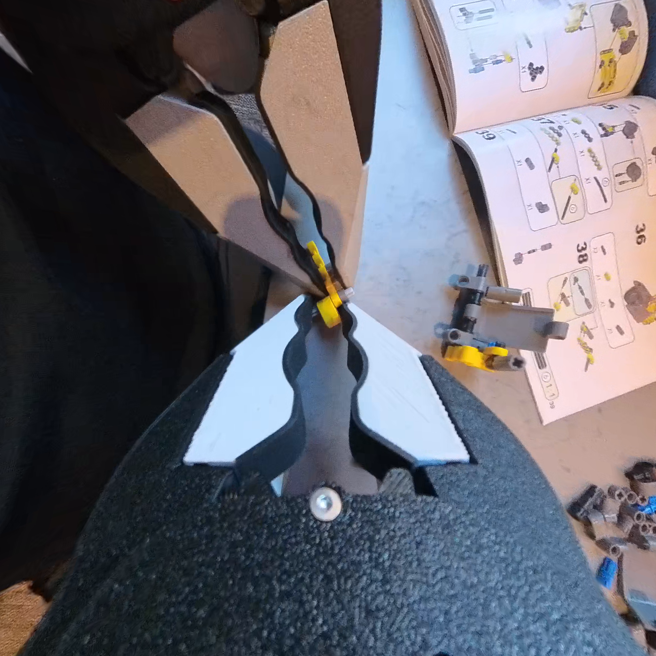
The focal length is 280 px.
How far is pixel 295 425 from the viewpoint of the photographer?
72mm

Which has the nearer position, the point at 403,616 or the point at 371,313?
the point at 403,616

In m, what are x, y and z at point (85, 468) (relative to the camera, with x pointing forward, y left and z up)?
(0.132, 0.116, -0.067)

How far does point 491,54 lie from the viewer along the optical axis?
153 mm

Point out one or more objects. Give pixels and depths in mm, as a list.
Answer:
- small yellow round connector (328,311): 140 mm
- short light grey pin (346,293): 141 mm
- beam (319,264): 137 mm
- open instruction booklet (568,177): 159 mm

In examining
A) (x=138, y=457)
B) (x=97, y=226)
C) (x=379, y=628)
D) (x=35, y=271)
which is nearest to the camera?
(x=379, y=628)

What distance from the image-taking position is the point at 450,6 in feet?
0.495

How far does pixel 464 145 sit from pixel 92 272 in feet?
0.644

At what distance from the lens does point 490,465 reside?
62 millimetres

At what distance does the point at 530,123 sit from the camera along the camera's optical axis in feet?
0.520

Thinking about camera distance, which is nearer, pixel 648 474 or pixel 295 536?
pixel 295 536

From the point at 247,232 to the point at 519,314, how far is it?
14.8 cm

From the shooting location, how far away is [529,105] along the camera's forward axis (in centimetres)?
16.6

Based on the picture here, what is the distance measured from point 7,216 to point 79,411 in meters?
0.074

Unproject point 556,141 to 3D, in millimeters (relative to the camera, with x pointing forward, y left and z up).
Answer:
(157, -130, 106)

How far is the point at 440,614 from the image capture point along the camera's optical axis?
0.039m

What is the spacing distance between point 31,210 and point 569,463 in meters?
0.289

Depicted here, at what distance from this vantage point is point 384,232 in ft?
0.520
